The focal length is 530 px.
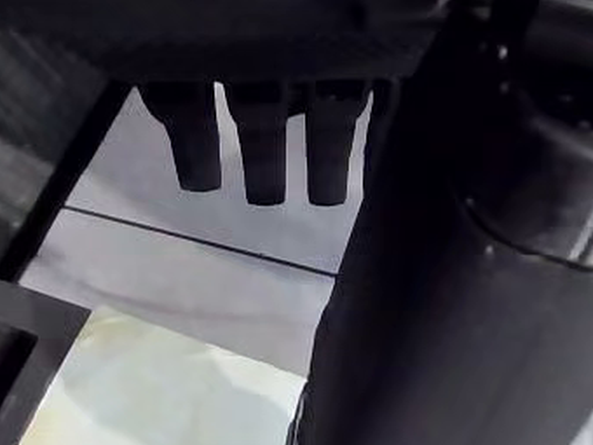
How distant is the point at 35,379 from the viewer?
186 millimetres

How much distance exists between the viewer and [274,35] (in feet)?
0.206

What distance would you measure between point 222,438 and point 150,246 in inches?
25.53

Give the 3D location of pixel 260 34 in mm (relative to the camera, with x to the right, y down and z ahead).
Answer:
(-4, -22, 63)

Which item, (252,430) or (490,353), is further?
(252,430)

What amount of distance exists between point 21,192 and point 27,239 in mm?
72

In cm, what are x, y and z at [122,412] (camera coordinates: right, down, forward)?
(-5.4, 6.0, 16.8)

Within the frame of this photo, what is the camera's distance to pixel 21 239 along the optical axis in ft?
2.763

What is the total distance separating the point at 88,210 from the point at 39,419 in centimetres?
71.3

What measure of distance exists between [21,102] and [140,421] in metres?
0.787

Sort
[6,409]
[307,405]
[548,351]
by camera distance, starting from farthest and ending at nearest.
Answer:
[6,409], [307,405], [548,351]

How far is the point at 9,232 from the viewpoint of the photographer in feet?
2.751

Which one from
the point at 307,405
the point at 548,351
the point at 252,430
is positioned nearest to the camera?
the point at 548,351

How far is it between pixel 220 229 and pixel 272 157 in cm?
62.3

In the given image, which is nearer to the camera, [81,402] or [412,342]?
[412,342]

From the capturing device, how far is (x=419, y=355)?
53 mm

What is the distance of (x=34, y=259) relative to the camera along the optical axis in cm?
82.5

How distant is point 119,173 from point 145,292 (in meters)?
0.223

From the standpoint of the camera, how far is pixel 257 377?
0.159m

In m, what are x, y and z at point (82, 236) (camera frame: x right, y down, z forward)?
(-0.316, 0.023, 0.819)

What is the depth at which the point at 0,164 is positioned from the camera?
813 millimetres

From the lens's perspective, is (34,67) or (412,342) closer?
(412,342)

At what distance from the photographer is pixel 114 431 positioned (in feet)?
0.544
